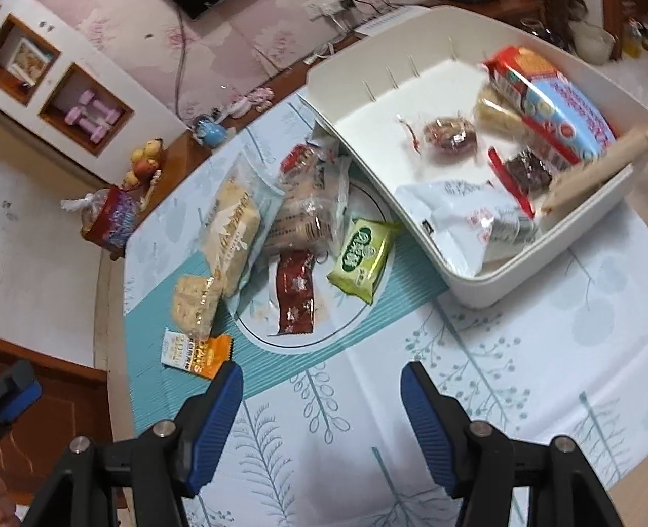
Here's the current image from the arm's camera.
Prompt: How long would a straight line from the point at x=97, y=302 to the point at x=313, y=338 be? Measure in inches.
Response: 90.5 inches

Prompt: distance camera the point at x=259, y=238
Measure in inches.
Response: 11.6 inches

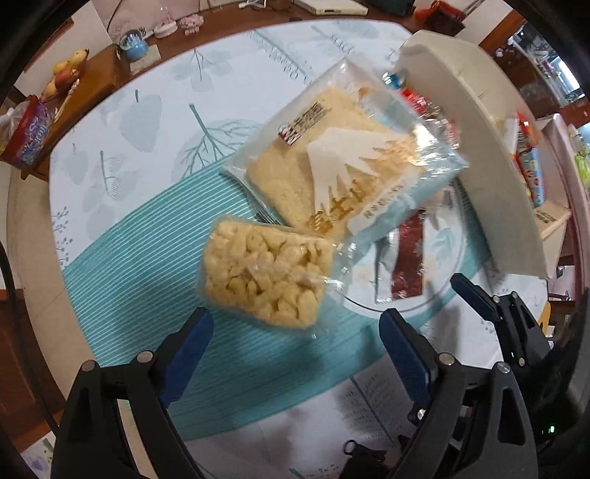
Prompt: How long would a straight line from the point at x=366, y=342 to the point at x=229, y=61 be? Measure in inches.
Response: 13.5 inches

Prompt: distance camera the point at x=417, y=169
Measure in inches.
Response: 5.2 inches

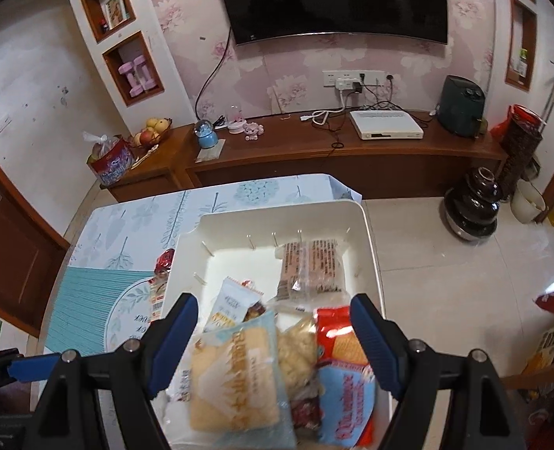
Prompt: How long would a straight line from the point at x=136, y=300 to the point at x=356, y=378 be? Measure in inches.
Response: 14.5 inches

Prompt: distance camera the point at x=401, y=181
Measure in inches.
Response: 43.3 inches

